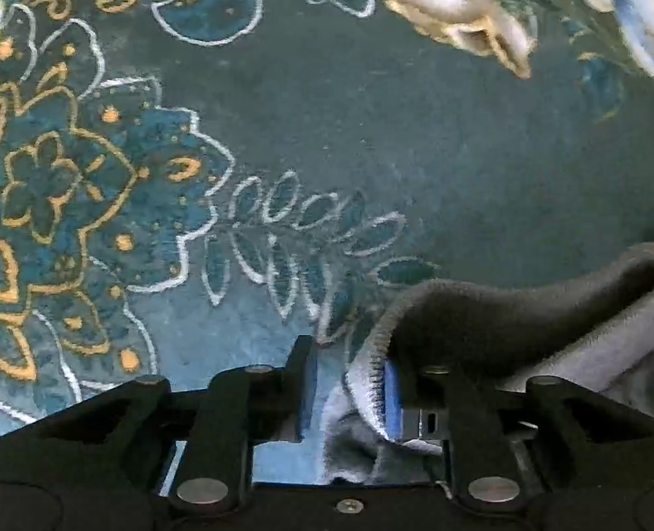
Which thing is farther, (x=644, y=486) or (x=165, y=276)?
(x=165, y=276)

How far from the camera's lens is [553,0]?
0.857 feet

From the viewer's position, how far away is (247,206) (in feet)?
0.61

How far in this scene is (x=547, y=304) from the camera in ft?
0.53

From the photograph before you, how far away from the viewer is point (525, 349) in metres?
0.16

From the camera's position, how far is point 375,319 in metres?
0.18

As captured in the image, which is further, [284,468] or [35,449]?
[284,468]

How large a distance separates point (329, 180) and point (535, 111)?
120 millimetres

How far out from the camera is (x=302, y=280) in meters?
0.18

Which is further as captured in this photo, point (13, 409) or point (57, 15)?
point (57, 15)

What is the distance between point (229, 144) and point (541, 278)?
14.4 centimetres

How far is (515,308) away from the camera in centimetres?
15.8

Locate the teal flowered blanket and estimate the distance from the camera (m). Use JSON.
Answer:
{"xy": [345, 112], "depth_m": 0.207}

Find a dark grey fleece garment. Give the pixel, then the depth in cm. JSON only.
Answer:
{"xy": [545, 306], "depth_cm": 16.0}

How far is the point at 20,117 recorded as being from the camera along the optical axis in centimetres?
17.4

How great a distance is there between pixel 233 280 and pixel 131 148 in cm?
6.8

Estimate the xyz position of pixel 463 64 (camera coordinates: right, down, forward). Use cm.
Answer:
(6.8, -10.1, 22.9)

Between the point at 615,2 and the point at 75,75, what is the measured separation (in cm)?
34.6

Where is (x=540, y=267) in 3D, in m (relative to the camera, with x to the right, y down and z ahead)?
(0.093, 0.002, 0.205)
